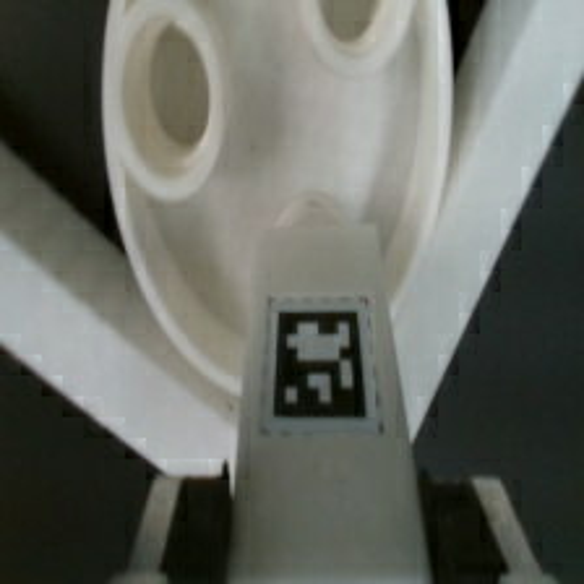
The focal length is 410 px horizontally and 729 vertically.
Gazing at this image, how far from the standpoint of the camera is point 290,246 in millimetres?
98

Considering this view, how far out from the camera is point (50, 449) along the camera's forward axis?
0.17 m

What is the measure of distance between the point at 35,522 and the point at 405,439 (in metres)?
0.18

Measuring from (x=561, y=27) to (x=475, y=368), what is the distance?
83 millimetres

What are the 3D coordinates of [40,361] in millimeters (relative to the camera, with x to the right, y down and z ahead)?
(-84, 14, 136)

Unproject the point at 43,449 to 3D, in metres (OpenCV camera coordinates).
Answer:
(-0.107, 0.039, 0.175)

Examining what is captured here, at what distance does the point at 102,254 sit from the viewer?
0.501ft

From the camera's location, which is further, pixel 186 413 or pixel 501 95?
pixel 186 413

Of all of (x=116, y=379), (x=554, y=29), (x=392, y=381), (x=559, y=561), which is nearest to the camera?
(x=392, y=381)

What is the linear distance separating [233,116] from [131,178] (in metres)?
0.04

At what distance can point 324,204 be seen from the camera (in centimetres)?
14.8

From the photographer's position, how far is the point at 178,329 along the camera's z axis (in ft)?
0.46

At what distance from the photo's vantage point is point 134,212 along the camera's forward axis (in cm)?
13.1

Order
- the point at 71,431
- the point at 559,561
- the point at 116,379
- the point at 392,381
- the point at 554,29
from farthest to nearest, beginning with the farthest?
the point at 559,561
the point at 71,431
the point at 116,379
the point at 554,29
the point at 392,381

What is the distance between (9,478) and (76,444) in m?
0.03

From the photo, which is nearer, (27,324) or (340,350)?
(340,350)

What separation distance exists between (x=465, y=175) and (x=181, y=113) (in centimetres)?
9.2

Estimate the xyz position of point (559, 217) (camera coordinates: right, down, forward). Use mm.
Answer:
(102, -15, 161)

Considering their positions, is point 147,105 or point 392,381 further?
point 147,105

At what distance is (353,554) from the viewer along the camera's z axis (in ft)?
0.22

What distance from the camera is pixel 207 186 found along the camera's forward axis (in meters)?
0.15

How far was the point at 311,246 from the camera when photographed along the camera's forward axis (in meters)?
0.10

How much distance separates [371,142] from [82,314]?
10.2 centimetres
